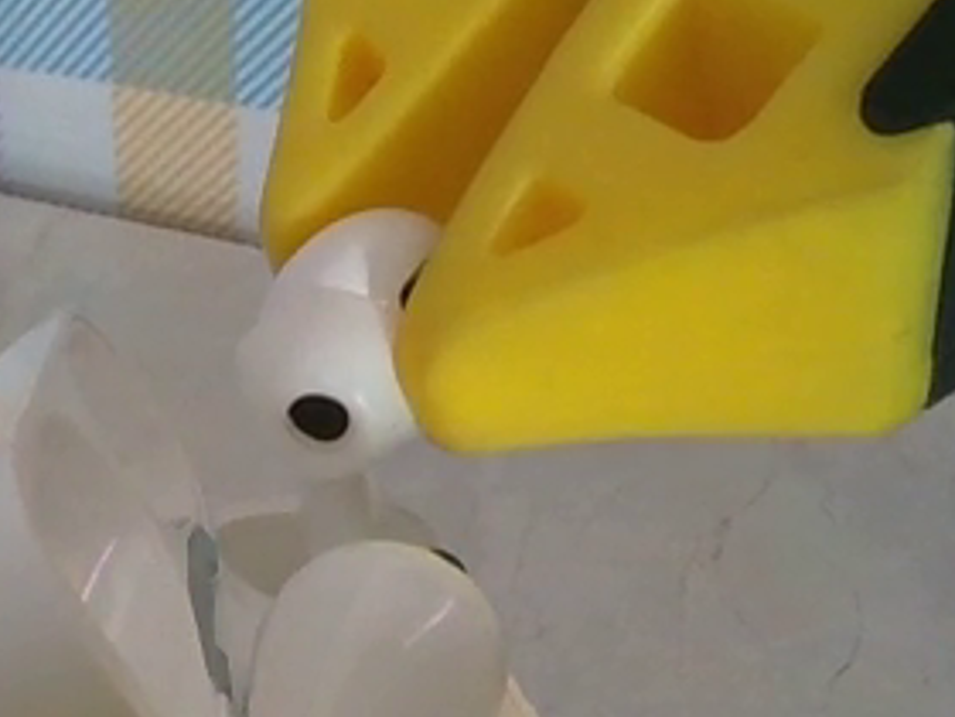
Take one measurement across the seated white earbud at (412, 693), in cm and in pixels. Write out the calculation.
Real span ≈ 1.4 cm
Endpoints: (250, 693), (503, 693)
Apparent span = 503 - 250 = 253 px
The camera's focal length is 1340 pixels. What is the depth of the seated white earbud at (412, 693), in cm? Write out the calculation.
Distance = focal length × real span / apparent span = 1340 × 1.4 / 253 = 7.4 cm
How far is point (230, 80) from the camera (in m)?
0.80
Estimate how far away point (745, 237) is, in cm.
7.8
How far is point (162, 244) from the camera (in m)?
0.80
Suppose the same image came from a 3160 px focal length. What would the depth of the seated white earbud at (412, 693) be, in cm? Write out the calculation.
Distance = focal length × real span / apparent span = 3160 × 1.4 / 253 = 17.5 cm
